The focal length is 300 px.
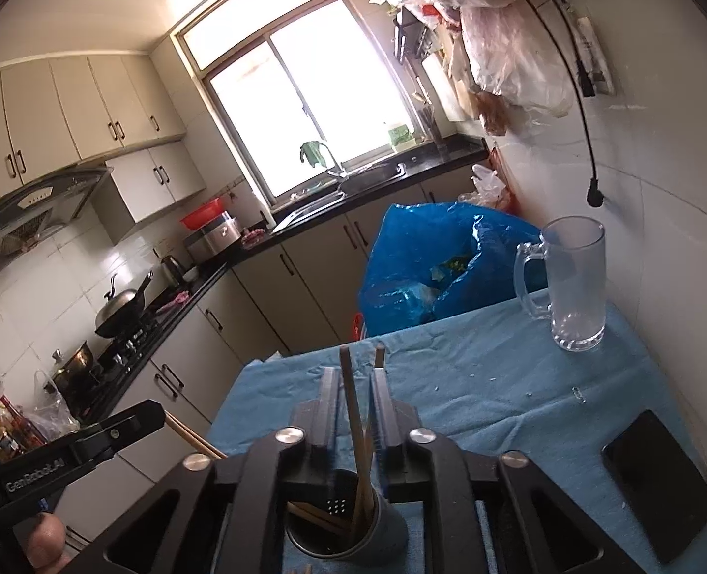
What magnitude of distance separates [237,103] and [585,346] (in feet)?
7.349

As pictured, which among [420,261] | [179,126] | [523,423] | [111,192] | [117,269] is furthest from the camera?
[179,126]

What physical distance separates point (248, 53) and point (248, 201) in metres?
1.094

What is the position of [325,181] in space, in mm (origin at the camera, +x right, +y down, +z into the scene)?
(-188, -711, 1937)

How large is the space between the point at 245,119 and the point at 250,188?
515 mm

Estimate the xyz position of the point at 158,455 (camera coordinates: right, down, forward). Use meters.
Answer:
(-0.725, 0.618, 0.814)

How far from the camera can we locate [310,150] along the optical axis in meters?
1.563

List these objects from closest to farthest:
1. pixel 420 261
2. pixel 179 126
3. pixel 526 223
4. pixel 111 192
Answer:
pixel 526 223 < pixel 420 261 < pixel 111 192 < pixel 179 126

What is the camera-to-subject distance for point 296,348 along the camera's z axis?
1.856 m

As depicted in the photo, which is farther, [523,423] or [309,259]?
[309,259]

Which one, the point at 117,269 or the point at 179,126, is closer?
the point at 117,269

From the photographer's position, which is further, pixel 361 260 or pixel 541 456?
pixel 361 260

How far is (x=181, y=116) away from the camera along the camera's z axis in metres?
1.649

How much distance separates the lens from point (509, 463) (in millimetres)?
60

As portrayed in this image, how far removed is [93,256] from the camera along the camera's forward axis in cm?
122.8

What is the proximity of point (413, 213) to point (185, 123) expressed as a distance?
1.942m

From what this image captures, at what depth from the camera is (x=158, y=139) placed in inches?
57.37

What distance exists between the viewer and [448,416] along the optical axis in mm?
324

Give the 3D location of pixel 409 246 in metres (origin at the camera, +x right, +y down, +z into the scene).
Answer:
(0.131, -0.095, 0.700)

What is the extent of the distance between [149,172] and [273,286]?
1.079m

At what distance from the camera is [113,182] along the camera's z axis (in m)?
1.170

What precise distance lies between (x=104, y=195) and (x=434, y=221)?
1.714 metres

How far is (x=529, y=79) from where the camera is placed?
35.9 cm
